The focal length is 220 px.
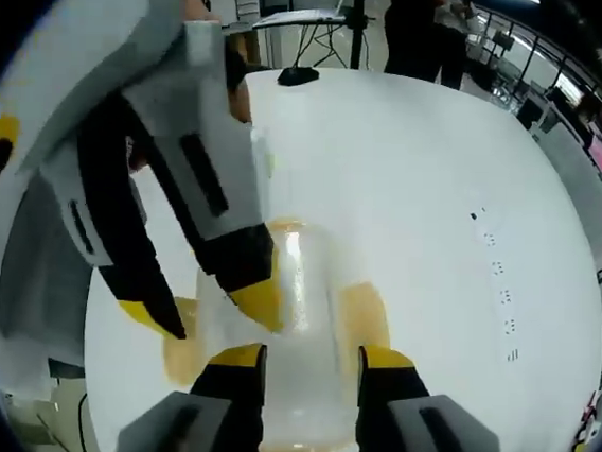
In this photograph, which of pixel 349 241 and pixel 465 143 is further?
pixel 465 143

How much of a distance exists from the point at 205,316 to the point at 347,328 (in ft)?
0.483

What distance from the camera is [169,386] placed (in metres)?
0.165

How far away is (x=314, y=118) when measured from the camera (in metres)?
0.363

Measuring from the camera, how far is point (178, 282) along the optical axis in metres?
0.226

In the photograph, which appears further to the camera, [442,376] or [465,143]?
[465,143]

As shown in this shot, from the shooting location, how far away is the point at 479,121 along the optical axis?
400 mm

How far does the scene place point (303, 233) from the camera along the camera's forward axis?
0.823 feet

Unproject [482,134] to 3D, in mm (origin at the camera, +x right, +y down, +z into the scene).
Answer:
(430, -228, 368)

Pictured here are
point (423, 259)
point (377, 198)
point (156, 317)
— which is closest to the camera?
point (156, 317)

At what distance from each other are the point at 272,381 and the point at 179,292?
14.1 centimetres

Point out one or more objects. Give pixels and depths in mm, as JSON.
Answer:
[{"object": "bench", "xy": [423, 179], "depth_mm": 288}]

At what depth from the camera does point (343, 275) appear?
0.225 metres

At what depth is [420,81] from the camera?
49.1 centimetres

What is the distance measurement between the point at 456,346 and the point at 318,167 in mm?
287

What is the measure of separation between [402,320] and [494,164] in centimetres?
38.5

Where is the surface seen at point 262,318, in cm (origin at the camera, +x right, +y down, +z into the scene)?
(-1.8, 4.2, 9.5)

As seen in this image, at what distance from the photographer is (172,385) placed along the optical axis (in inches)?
6.53
